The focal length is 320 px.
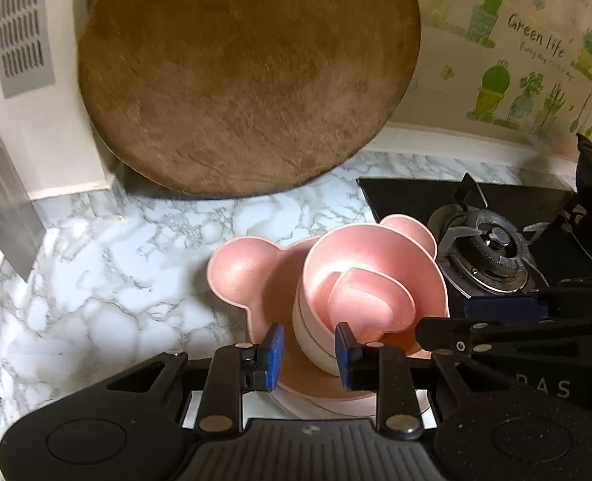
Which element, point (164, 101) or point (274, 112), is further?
point (274, 112)

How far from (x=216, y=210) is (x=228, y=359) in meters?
0.351

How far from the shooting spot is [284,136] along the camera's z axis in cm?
38.3

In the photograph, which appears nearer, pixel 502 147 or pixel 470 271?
pixel 470 271

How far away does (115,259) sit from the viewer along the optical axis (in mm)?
349

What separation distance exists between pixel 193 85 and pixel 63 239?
27.6 cm

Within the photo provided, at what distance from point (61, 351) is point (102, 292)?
87 mm

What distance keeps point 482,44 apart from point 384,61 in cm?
29.6

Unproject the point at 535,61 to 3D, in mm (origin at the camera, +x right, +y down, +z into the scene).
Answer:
(500, -389, 449)

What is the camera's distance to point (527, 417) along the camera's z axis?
1.91 inches

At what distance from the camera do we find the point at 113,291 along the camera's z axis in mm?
320

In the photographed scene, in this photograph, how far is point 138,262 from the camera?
35.1 centimetres

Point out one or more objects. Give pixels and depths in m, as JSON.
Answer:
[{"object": "stacked bowls", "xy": [373, 285], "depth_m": 0.262}, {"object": "cutting board", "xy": [244, 80], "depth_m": 0.307}]

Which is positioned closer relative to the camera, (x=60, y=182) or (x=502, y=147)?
(x=60, y=182)

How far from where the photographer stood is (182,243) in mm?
379

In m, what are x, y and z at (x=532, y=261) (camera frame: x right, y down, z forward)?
(0.366, 0.030, 0.394)

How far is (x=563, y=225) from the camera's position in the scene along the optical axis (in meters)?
0.532

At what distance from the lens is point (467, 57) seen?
450mm
